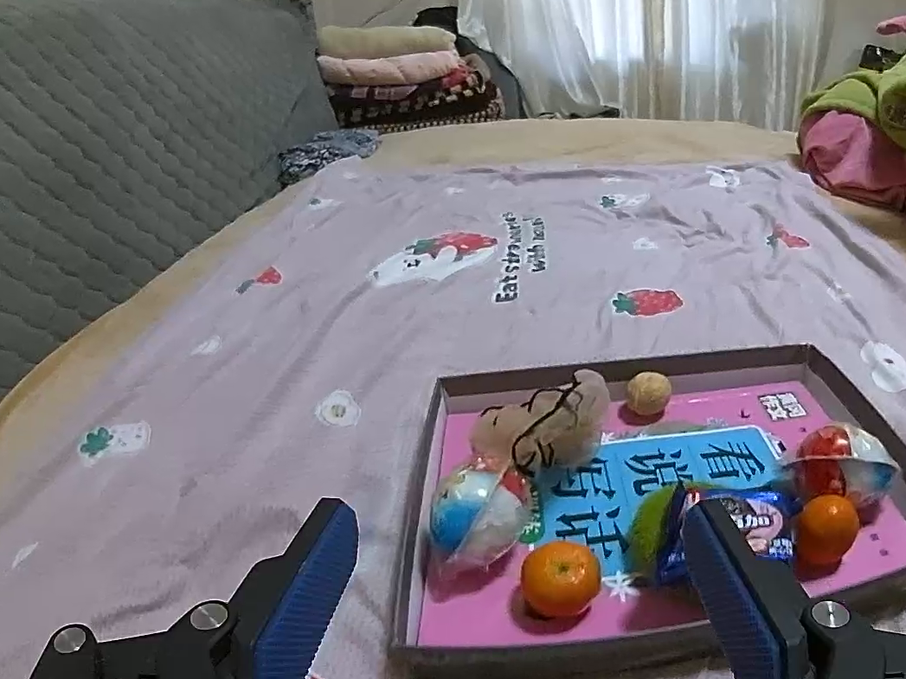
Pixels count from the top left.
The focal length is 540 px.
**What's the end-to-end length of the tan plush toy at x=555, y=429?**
8.2 cm

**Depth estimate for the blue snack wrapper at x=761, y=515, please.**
23.3 cm

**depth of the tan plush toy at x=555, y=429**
29.4 cm

